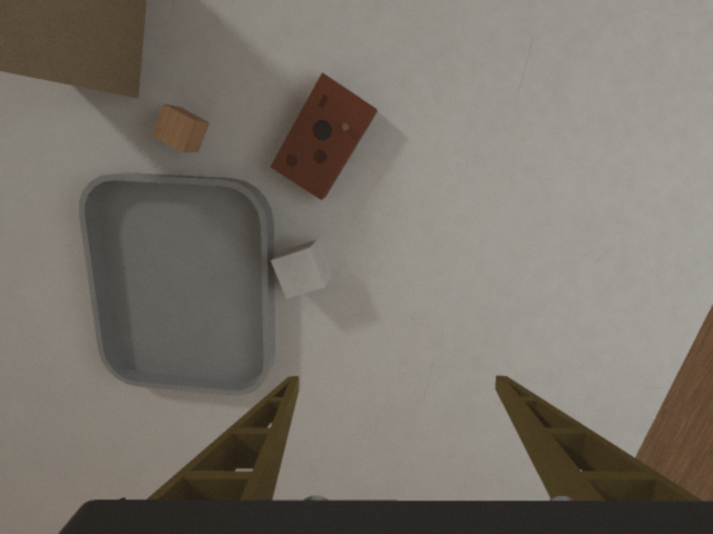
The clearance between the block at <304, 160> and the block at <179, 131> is 7.7 cm.
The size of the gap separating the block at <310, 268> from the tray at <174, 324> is 0.9 cm.
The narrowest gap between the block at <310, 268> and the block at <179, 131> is 12.9 cm.
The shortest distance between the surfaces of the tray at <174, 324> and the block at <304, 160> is 3.1 cm.
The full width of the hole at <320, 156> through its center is 1.3 cm.
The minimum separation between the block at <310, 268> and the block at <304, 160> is 4.3 cm.
